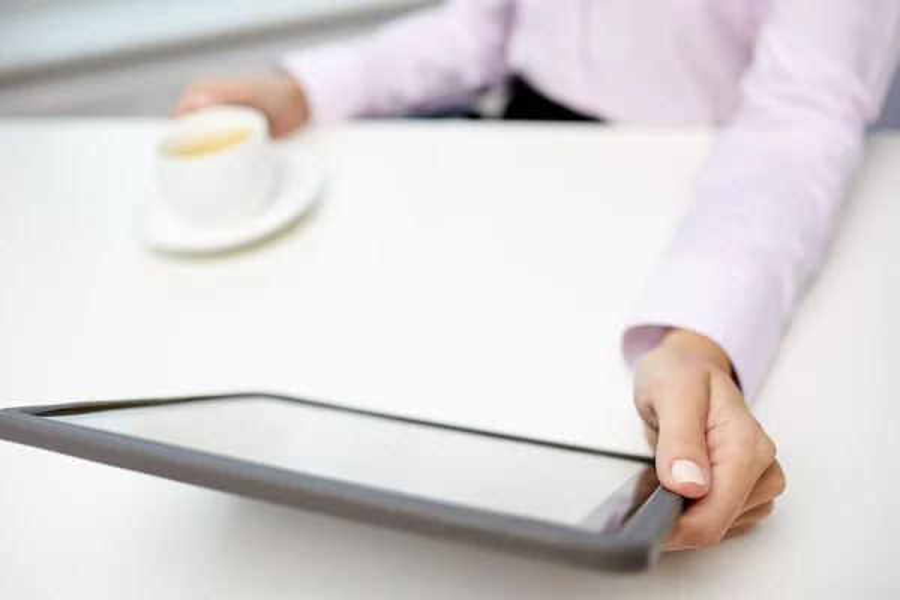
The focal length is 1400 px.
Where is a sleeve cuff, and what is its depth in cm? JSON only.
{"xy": [711, 312], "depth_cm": 79.5}
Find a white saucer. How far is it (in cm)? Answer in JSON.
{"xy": [243, 231], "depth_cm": 100.2}
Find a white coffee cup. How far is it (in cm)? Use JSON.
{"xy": [218, 168], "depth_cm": 99.9}
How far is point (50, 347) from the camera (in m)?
0.911
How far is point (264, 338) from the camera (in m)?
0.884
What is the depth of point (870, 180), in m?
0.939
